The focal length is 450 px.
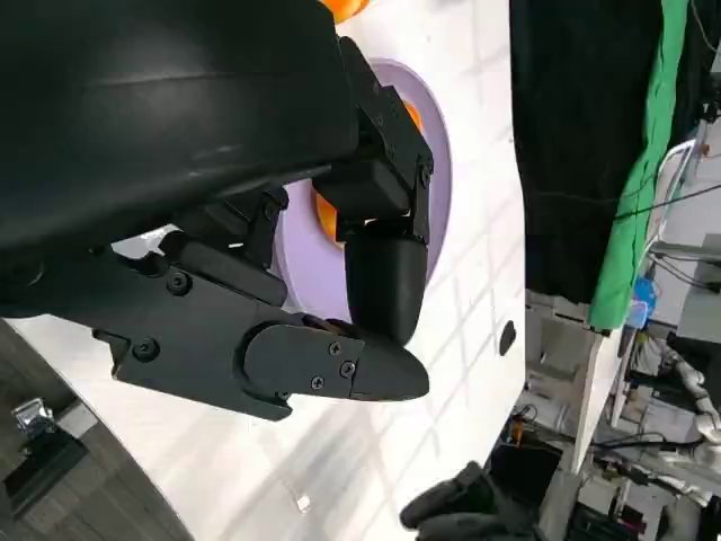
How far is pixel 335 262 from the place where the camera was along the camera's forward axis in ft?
1.059

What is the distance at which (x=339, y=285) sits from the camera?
33.0 cm

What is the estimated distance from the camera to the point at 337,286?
32.8 cm

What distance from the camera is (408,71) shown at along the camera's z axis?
1.037 ft

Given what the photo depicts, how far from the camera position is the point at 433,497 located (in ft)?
0.903
